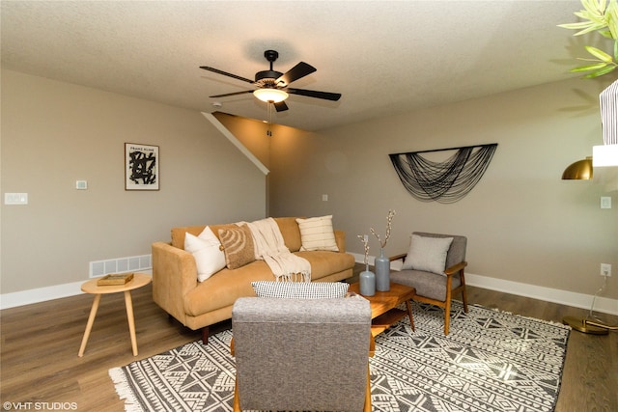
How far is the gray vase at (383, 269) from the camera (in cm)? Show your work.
Edge pixels: (382, 247), (382, 292)
Physical size: about 39.4 cm
Apparent size = 292 - 247 = 45 px
Focal length: about 290 px
Distance = focal length * physical size / apparent size = 290 * 39.4 / 45 = 253.9 cm
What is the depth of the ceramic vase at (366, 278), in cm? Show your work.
Edge pixels: (367, 264), (367, 296)
Physical size: about 27.8 cm
Apparent size = 296 - 264 = 32 px
Distance = focal length * physical size / apparent size = 290 * 27.8 / 32 = 251.9 cm
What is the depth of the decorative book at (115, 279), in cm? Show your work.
Edge pixels: (97, 281), (133, 278)
Physical size: about 27.5 cm
Apparent size = sqrt((133 - 97)^2 + (281 - 278)^2) = 36 px
Distance = focal length * physical size / apparent size = 290 * 27.5 / 36 = 221.5 cm
